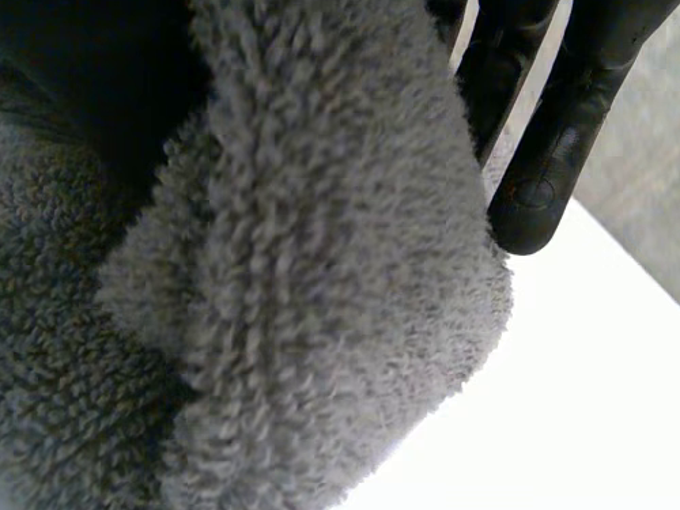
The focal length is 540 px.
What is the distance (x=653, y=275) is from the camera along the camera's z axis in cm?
54.4

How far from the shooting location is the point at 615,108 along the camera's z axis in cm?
56.3

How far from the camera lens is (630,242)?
55.8 cm

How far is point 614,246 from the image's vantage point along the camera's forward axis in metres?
0.530

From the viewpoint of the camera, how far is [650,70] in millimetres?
540

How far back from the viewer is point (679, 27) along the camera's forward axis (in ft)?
1.714
